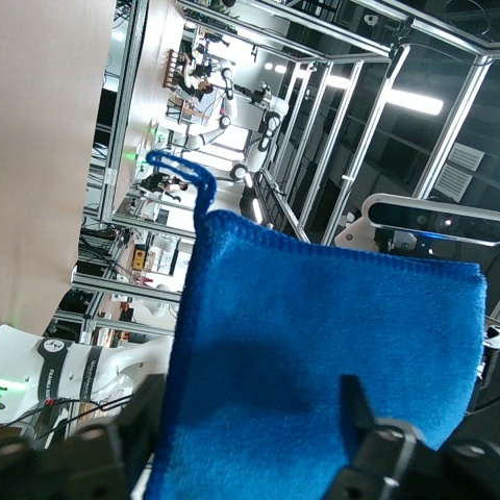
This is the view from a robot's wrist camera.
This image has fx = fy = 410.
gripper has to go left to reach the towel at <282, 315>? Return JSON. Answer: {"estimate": false}
